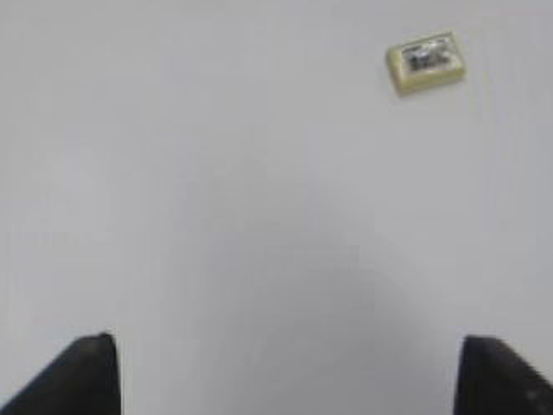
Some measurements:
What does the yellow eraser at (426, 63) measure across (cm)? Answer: Around 2.2 cm
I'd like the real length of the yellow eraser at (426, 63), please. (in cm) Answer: Around 3.4 cm
